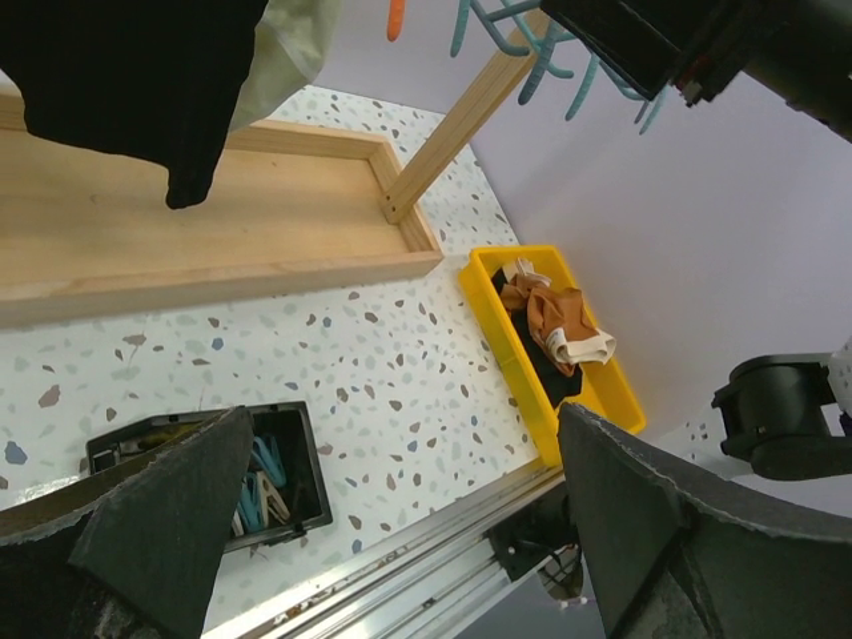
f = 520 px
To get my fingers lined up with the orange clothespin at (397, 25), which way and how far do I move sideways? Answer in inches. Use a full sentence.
The side offset from the fingertips to the orange clothespin at (397, 25) works out to 0.4 inches left.
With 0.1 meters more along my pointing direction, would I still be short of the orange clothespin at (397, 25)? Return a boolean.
true
